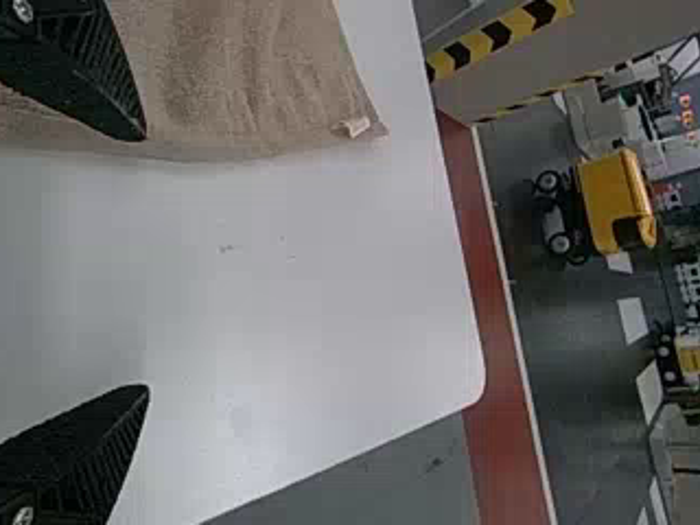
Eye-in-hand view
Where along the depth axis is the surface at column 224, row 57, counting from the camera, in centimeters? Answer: 29 cm.
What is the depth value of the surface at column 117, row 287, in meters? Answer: 0.22 m.
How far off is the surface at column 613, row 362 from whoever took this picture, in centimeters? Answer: 493 cm.
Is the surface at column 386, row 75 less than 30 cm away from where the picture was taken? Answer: No.
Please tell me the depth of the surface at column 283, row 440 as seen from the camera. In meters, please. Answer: 0.27 m.
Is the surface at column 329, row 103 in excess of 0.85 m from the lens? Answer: No.
